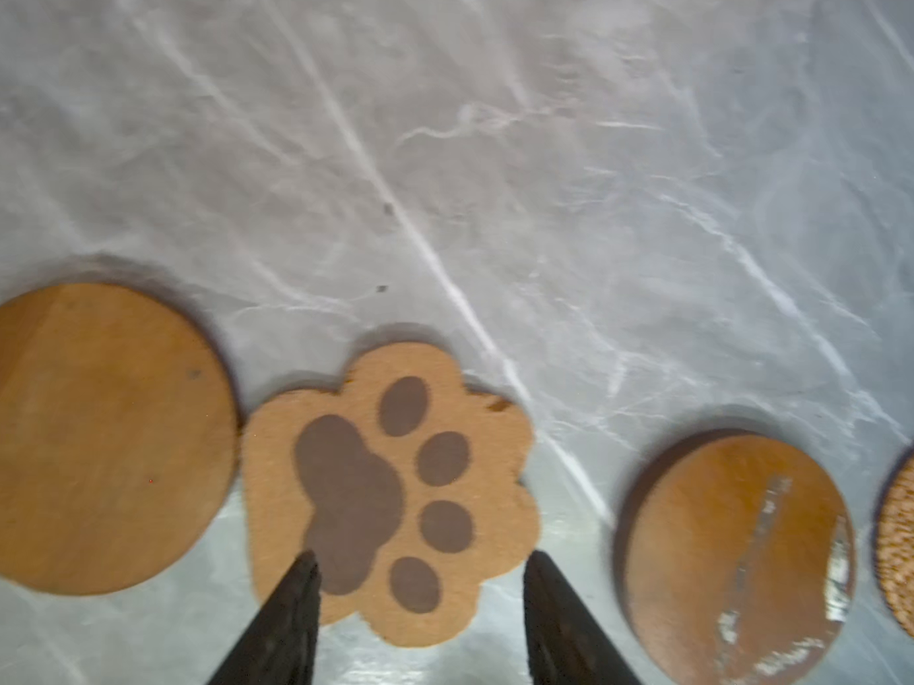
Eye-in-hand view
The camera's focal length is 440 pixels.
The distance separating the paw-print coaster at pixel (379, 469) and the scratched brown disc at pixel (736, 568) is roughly 0.160 m.
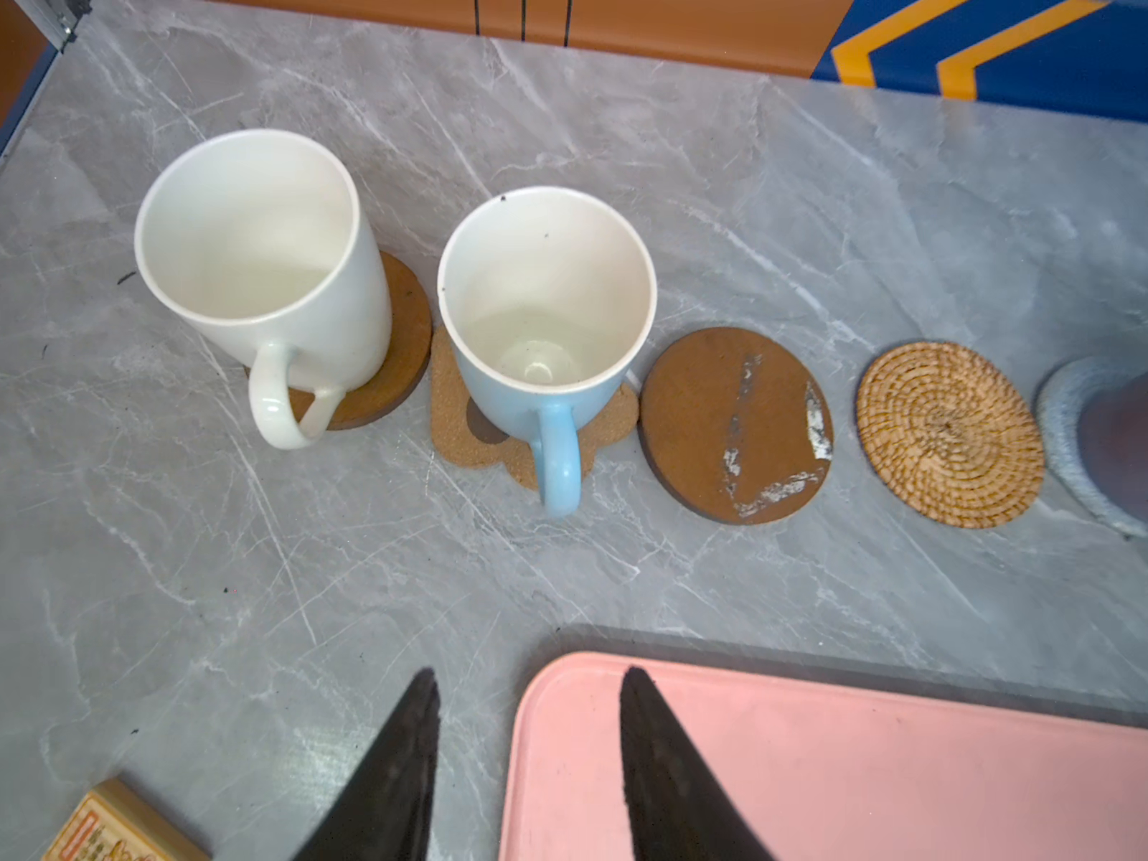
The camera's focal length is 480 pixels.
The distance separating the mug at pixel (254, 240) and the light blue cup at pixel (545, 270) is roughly 0.136 m.
